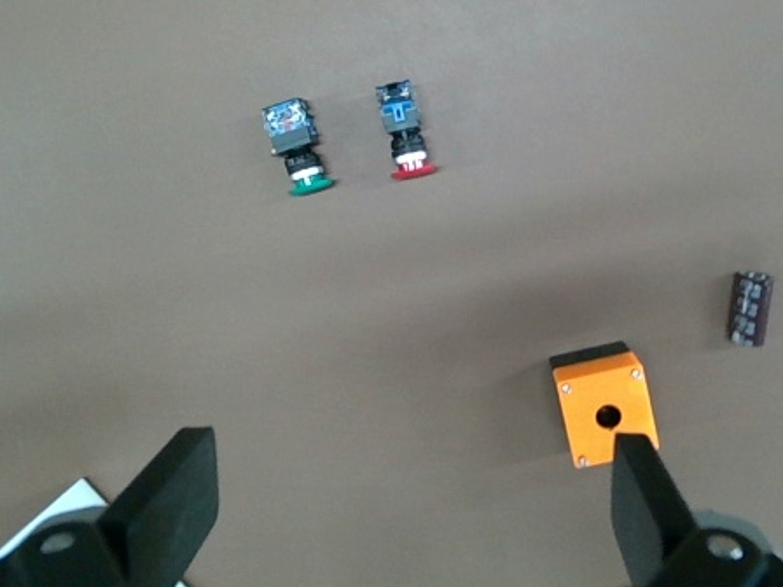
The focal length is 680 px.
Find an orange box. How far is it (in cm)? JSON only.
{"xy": [598, 379], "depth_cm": 55.8}
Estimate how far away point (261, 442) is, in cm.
63.1
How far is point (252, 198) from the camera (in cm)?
60.3
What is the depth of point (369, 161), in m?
0.598
